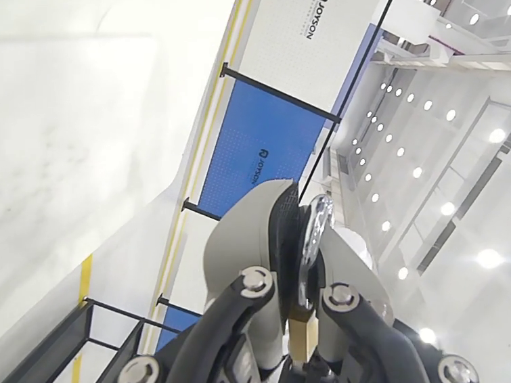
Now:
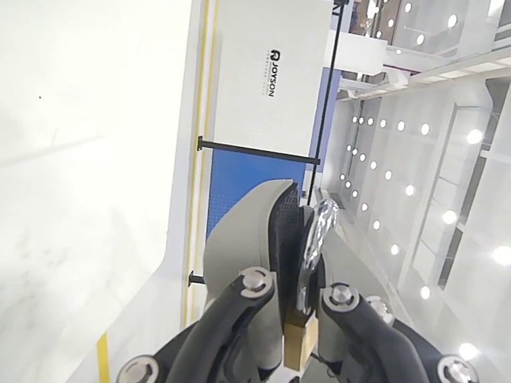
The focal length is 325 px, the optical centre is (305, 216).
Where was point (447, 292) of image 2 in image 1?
[424, 278]
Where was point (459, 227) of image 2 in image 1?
[454, 221]
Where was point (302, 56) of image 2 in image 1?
[351, 4]
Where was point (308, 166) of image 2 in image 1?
[327, 123]
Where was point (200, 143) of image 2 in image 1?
[223, 70]
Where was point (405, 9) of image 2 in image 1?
out of view
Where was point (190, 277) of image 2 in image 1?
[184, 203]
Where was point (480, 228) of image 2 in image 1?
[473, 226]
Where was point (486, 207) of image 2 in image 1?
[486, 208]
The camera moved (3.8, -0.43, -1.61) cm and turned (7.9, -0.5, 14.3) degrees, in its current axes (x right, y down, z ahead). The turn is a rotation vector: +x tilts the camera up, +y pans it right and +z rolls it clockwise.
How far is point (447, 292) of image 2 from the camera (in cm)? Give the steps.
In image 1: (424, 278)
Lens distortion: small
With the camera's turn undone = (424, 278) rotated by (-7.9, 0.5, -14.3) degrees = (449, 292)
Shift in x = 449 − 447 = 2 px, too small to triangulate
Depth by eye ≈ 980.1 cm
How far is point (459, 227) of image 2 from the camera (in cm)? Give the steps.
In image 1: (454, 221)
Lens distortion: small
With the camera's turn undone = (454, 221) rotated by (-7.9, 0.5, -14.3) degrees = (460, 228)
Shift in x = 460 − 459 = 1 px, too small to triangulate
Depth by eye ≈ 989.0 cm
